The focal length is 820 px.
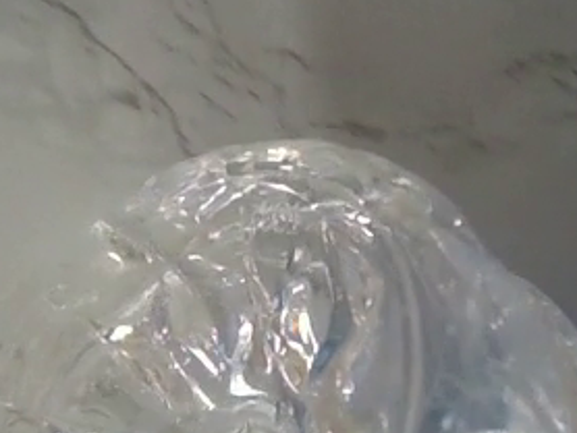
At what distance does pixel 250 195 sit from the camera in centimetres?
11.3

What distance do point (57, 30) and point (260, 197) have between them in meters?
0.04

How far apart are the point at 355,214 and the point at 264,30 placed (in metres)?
0.03

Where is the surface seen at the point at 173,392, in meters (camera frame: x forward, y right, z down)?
(0.103, -0.014, 0.022)

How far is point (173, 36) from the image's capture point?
0.399 feet

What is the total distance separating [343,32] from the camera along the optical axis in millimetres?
124

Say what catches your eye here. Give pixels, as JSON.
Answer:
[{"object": "clear bottle", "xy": [285, 423]}]

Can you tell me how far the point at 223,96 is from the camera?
125 mm

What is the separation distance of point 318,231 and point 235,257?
0.039ft

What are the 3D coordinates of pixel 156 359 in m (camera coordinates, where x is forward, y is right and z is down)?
(0.104, -0.017, 0.018)

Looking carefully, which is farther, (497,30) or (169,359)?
(497,30)

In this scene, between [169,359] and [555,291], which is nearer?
[169,359]

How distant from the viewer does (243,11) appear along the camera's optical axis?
0.400ft

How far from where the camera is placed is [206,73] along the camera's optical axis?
0.406ft

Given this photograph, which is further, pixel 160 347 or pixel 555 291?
pixel 555 291

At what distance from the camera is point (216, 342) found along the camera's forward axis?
0.11m

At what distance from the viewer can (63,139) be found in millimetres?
124
